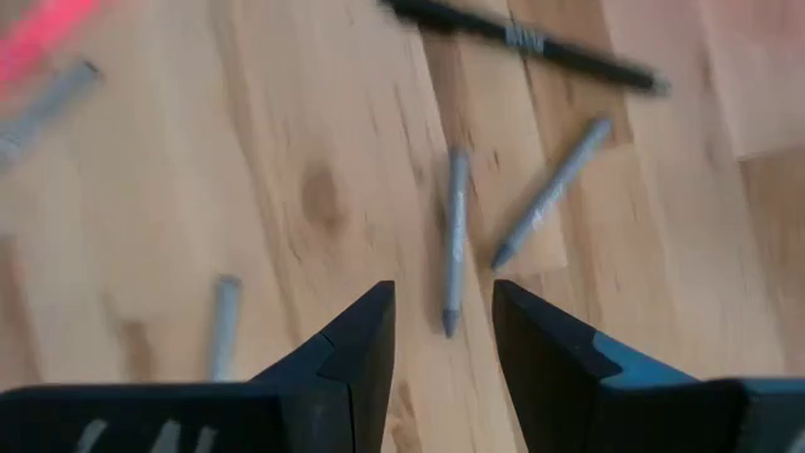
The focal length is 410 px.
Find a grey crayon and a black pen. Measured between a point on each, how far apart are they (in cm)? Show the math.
Grey crayon: pixel (599, 127), depth: about 19.1 cm
Black pen: pixel (574, 61), depth: about 19.1 cm
Difference across the image: about 3.4 cm
Depth difference = 19.1 - 19.1 = 0.0 cm
Straight-line distance = sqrt(difference across the image^2 + depth difference^2) = sqrt(3.4^2 + 0.0^2) = 3.4 cm
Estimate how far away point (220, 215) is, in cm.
19.7
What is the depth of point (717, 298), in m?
0.192
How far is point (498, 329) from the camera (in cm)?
10.1
